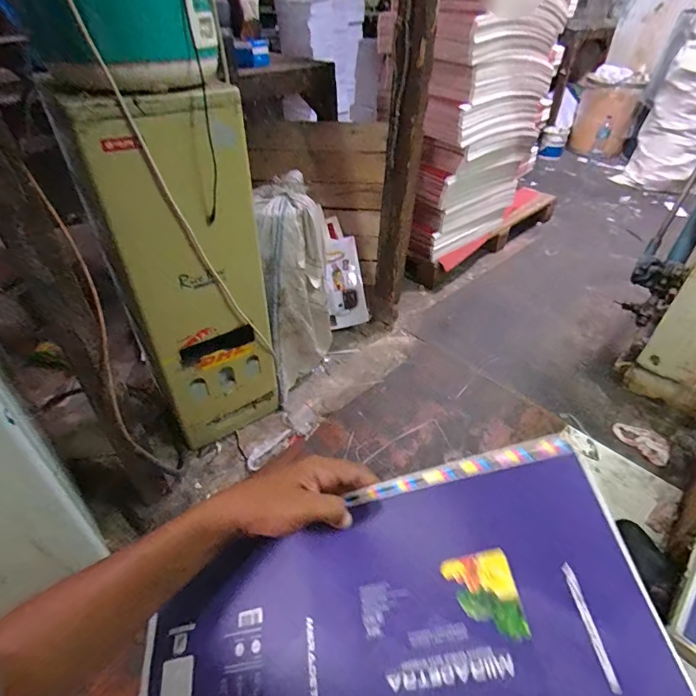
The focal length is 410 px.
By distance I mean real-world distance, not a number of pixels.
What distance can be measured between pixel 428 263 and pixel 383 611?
1514 mm

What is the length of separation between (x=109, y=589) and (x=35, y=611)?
0.057 meters

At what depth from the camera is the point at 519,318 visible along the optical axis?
1617 millimetres

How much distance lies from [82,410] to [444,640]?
1258 millimetres

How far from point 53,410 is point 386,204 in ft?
3.891

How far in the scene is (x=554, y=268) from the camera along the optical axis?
189.3 cm

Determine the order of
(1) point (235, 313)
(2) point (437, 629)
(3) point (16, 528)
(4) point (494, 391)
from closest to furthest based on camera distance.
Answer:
(2) point (437, 629), (3) point (16, 528), (1) point (235, 313), (4) point (494, 391)

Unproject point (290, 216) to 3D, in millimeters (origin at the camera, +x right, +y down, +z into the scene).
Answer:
(-140, -323, 1018)

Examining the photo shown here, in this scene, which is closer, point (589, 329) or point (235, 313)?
point (235, 313)

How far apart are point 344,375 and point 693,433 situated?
101.0 cm

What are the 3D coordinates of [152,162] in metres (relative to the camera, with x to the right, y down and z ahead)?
(-0.325, -0.308, 0.688)

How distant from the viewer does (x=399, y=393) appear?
4.173ft

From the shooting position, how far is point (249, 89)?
1199mm

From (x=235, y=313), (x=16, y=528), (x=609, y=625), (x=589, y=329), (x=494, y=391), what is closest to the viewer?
(x=609, y=625)

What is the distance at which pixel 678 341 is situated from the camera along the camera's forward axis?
1.156 meters

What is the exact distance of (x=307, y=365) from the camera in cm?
131.4

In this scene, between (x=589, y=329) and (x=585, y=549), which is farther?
(x=589, y=329)

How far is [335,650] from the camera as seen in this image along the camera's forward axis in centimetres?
33.2

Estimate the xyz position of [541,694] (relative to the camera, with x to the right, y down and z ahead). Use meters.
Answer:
(0.131, 0.234, 0.281)

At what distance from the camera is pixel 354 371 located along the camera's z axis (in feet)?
4.423

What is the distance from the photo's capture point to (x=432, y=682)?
0.303 meters

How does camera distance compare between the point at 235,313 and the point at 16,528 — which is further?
the point at 235,313

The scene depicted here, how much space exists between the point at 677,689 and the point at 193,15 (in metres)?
0.905
